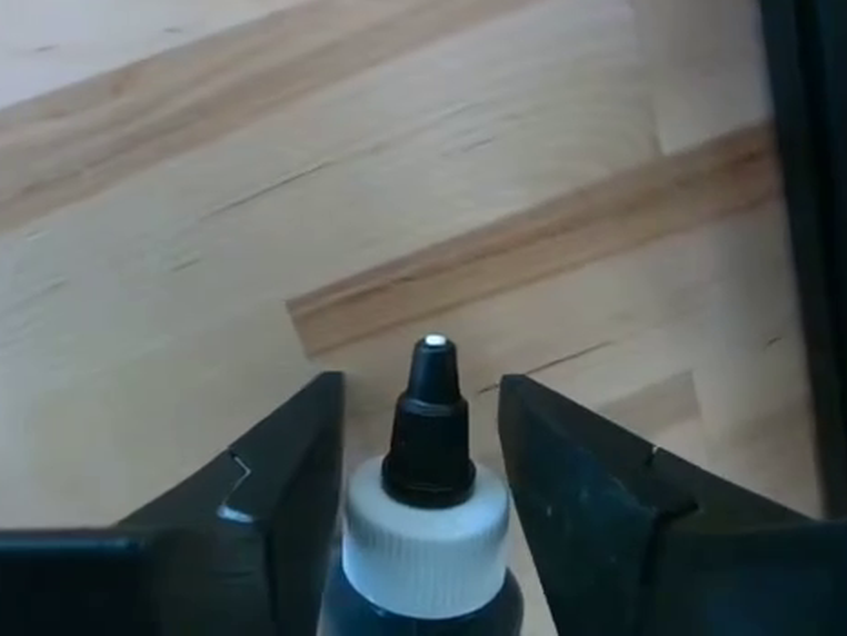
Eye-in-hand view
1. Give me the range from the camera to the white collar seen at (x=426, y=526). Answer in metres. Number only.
0.086
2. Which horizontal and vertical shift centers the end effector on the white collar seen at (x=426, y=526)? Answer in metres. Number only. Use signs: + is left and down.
[+0.004, +0.004]
